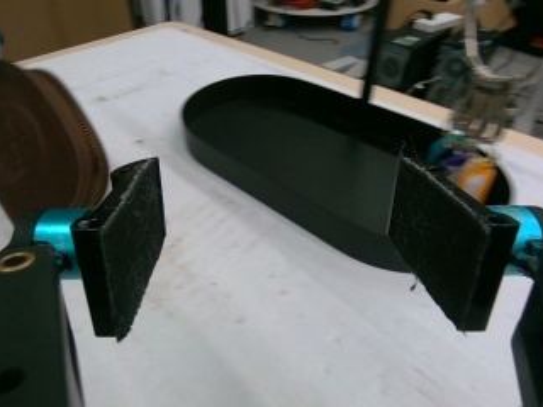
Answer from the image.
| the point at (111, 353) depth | 19.8 centimetres |
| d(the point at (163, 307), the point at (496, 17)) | 265.4 centimetres |
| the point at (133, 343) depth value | 20.3 centimetres |
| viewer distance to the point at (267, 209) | 29.1 centimetres |
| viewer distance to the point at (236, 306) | 22.5 centimetres |
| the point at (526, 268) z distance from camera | 8.0 centimetres |
